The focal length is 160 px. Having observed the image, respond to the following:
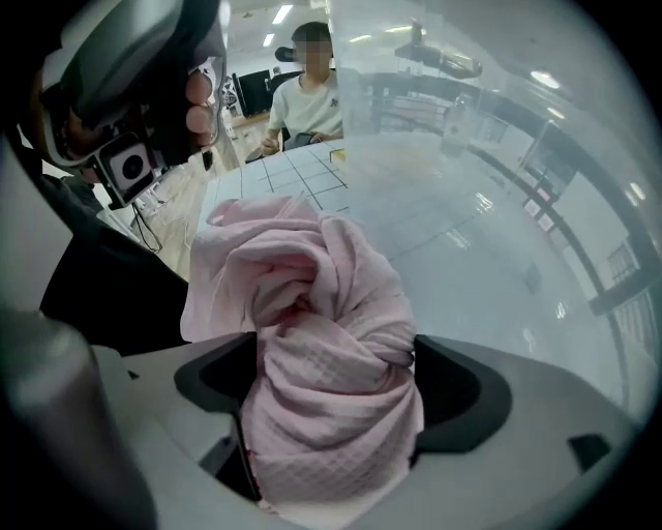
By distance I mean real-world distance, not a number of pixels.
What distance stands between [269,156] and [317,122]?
42.7 cm

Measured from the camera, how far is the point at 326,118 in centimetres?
59.0

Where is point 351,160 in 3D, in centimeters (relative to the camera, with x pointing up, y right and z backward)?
(22.4, 4.4, -31.5)

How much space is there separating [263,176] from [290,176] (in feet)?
0.243

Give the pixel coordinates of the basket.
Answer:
[475, 207]

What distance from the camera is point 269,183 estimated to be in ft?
1.032

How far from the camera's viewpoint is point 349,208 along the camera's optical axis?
0.849ft

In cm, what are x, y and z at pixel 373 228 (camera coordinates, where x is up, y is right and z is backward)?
(4.9, 6.6, -23.4)

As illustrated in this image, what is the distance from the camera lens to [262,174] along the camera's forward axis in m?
0.339

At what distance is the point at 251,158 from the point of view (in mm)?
595

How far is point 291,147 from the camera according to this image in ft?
1.589

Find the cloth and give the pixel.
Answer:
[322,343]

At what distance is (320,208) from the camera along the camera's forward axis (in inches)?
10.35

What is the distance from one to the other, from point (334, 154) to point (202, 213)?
33.1 cm

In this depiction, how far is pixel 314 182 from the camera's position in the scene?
30.3cm
